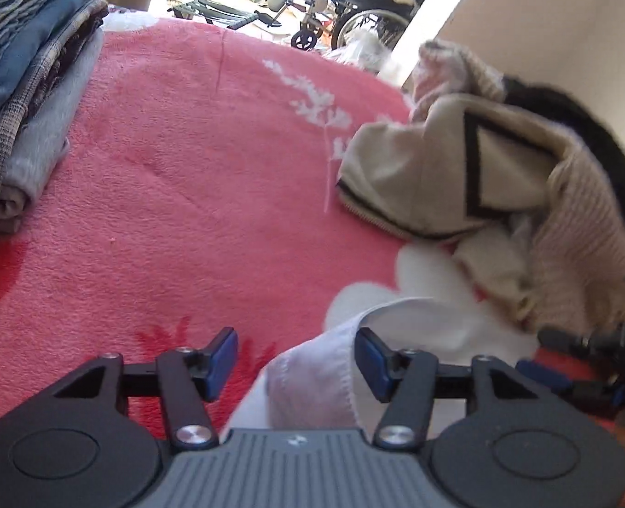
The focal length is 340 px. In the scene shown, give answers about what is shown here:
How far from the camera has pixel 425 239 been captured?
327 mm

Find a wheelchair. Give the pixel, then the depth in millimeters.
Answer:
(362, 0), 1550 millimeters

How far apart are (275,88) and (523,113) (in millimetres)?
285

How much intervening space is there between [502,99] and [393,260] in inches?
10.02

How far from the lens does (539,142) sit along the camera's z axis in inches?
11.65

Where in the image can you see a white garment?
(422, 331)

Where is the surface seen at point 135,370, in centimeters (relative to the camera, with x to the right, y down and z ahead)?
(-5.2, 3.4, 8.8)

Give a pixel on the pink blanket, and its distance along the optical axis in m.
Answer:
(183, 161), 0.243 m

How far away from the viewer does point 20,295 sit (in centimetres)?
13.6

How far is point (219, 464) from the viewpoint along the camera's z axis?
0.162 feet

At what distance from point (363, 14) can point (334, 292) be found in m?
1.973

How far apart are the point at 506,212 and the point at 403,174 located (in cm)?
11.2

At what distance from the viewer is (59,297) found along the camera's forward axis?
0.488 feet

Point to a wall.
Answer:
(546, 9)

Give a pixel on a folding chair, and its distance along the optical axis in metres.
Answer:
(220,9), 1.175 metres

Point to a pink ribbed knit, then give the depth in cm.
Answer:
(579, 234), 27.5 cm

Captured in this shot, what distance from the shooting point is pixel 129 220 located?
195 millimetres

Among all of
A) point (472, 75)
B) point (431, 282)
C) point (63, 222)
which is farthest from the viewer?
point (472, 75)

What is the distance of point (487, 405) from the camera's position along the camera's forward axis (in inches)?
2.56

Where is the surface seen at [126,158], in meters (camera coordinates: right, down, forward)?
(-0.135, -0.070, 0.220)

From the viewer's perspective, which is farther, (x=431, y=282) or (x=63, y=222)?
(x=431, y=282)

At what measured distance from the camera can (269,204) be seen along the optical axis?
0.258 m

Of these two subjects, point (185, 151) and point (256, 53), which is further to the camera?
point (256, 53)
